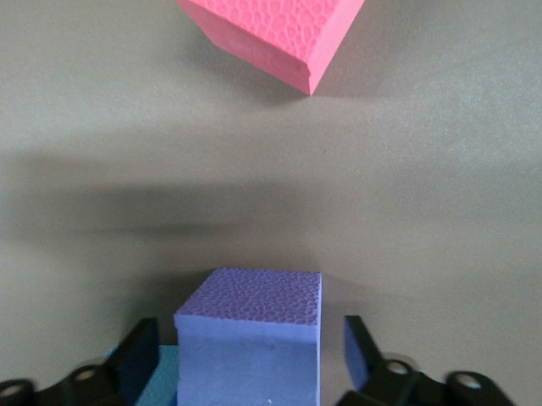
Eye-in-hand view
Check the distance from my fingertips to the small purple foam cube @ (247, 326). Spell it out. four centimetres
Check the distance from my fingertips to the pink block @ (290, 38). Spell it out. thirteen centimetres
